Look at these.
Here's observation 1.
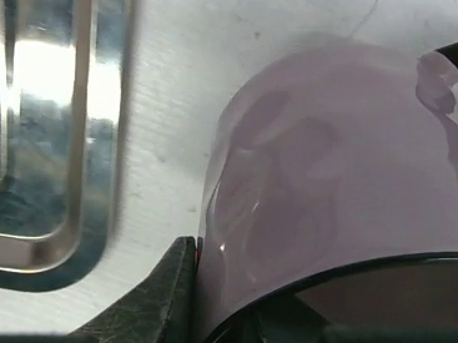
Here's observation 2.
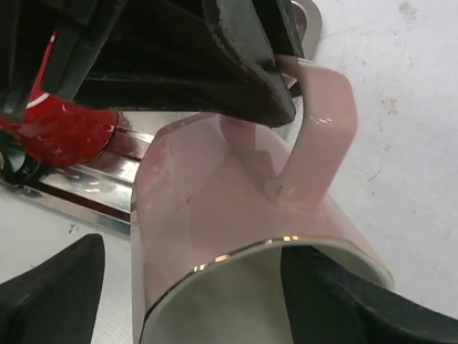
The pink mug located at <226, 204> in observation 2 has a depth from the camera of 13cm.
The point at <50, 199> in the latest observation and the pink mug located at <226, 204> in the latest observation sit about 28cm from each other.
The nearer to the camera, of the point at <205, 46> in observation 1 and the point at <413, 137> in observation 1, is the point at <413, 137> in observation 1.
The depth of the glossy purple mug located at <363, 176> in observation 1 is 9cm.
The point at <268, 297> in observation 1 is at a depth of 9cm.
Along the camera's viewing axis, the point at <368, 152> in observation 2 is 36cm out.
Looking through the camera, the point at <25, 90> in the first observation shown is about 18cm away.
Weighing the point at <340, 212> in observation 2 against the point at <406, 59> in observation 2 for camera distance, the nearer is the point at <340, 212> in observation 2.
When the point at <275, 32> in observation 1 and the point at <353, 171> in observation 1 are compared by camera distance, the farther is the point at <275, 32> in observation 1.
